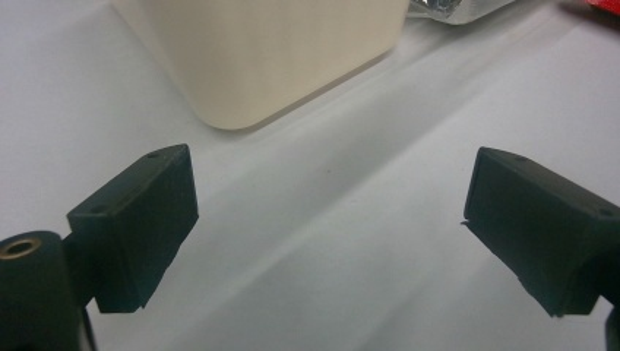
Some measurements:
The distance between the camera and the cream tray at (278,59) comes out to 14 centimetres.
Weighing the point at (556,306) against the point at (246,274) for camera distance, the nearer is the point at (556,306).
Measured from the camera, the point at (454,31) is 21 centimetres away.
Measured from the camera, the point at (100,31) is 23 centimetres away.
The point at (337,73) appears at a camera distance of 16 centimetres.
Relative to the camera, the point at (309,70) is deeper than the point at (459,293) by 4 centimetres.
